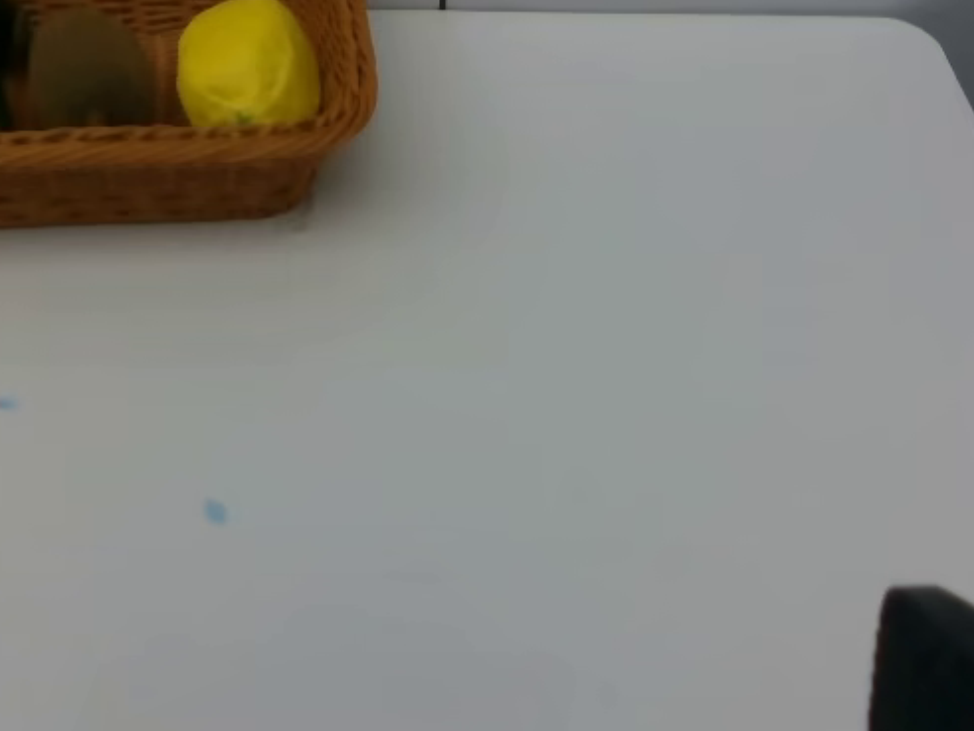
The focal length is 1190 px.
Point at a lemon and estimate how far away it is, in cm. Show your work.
Pixel: (248, 60)
Edges: (180, 63), (316, 58)
Span in the image = √((316 - 180)² + (63 - 58)²) = 136 px
Real span ≈ 5.5 cm
Depth = focal length · real span / span in the image = 1190 · 5.5 / 136 = 48.1 cm
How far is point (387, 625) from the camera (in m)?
0.37
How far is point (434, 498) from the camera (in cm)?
40.6
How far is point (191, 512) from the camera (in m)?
0.40
